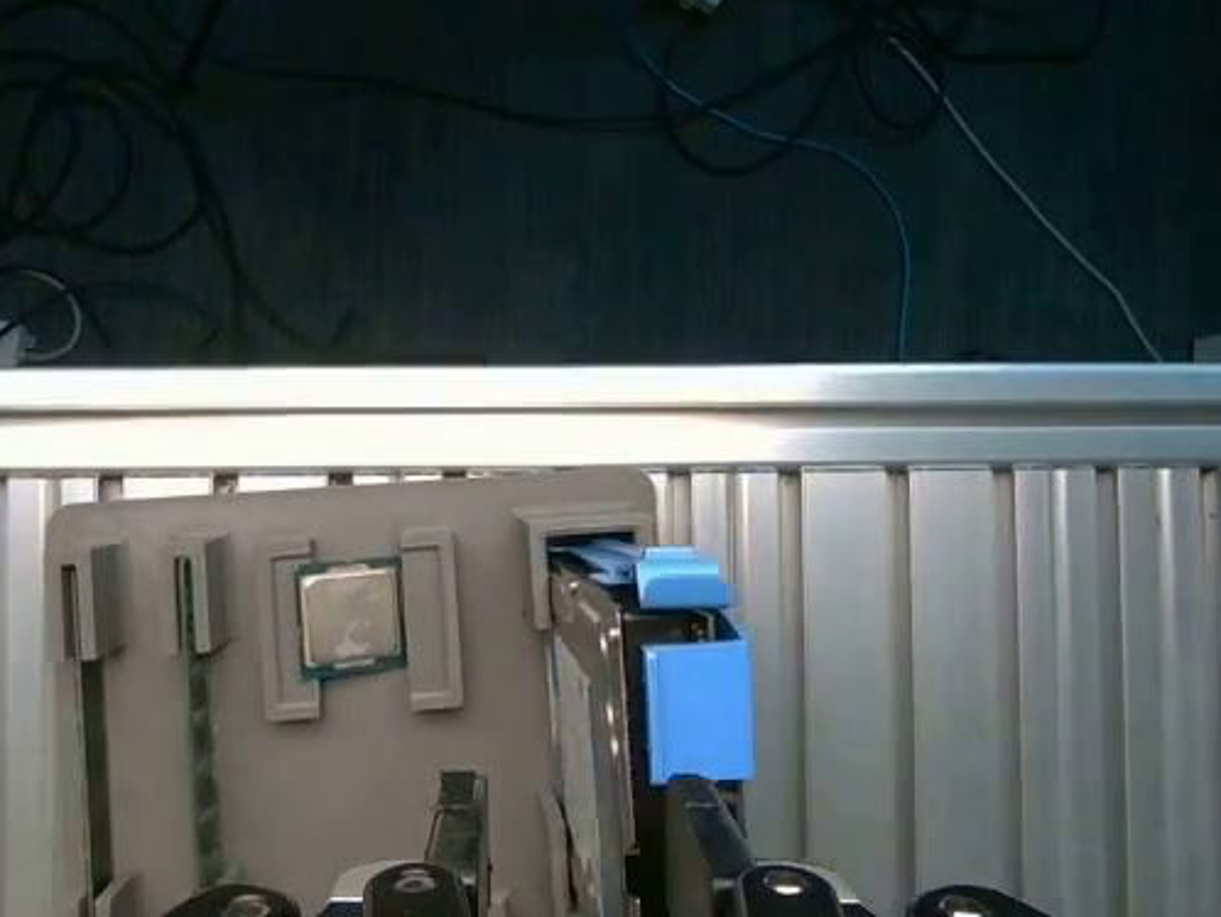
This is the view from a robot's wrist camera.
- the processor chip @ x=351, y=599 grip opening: 32 millimetres
